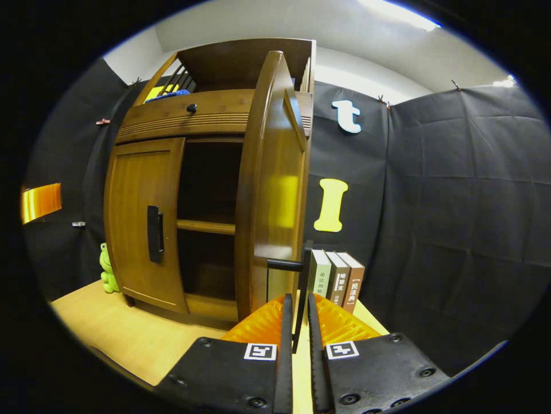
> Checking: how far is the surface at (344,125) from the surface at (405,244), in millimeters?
839 millimeters
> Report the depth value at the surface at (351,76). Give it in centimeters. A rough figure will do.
104 centimeters
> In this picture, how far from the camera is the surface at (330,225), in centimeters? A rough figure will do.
100 centimeters
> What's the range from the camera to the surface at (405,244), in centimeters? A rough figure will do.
78 centimeters
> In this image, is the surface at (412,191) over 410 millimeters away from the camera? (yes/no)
Yes
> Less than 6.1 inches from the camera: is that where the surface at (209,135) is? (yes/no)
No
